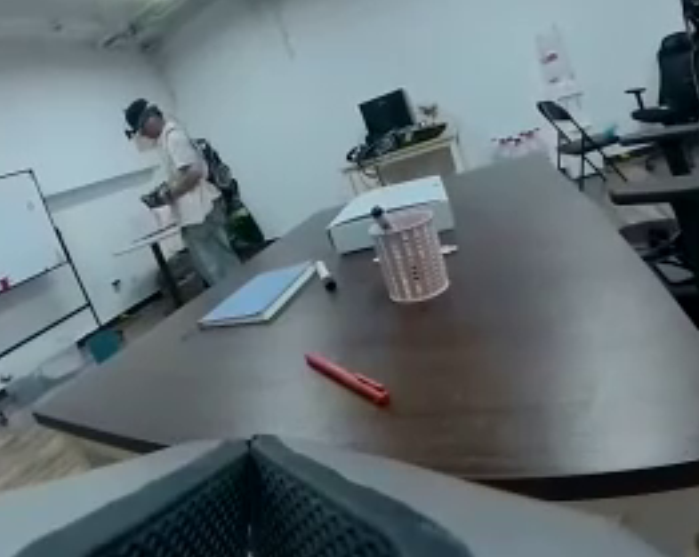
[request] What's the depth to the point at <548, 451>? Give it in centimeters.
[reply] Approx. 26.2 cm
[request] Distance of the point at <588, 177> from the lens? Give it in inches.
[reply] Approx. 133.7 in
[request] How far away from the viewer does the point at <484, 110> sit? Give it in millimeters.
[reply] Approx. 3632 mm
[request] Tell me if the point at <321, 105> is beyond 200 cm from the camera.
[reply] Yep
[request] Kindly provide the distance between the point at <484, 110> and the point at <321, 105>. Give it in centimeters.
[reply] Approx. 165.7 cm
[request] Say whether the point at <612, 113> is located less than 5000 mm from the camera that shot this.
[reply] Yep
